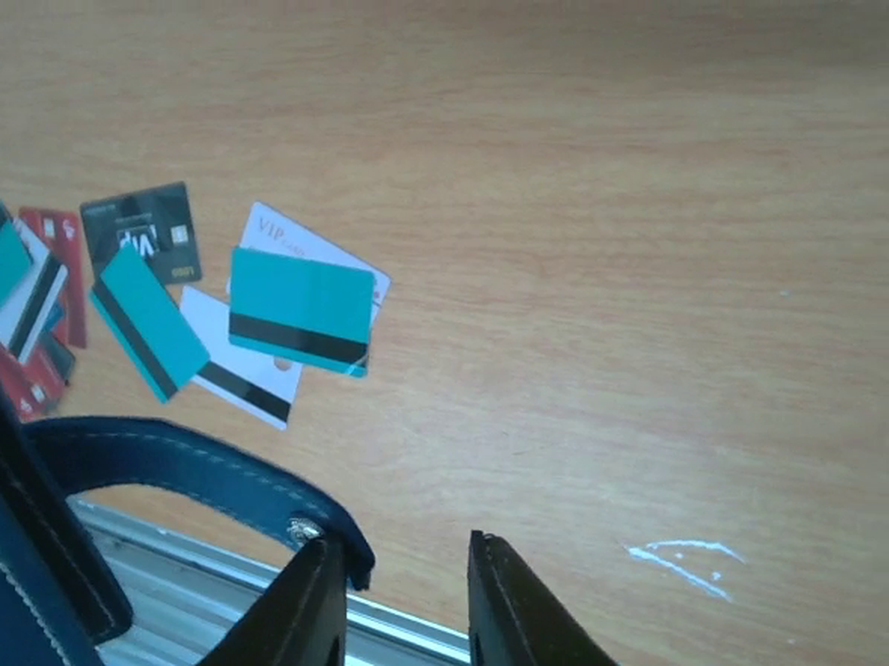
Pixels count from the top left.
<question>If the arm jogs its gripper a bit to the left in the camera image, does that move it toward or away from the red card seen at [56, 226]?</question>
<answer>toward</answer>
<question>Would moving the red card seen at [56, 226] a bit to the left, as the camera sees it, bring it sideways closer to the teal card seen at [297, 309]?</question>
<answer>no</answer>
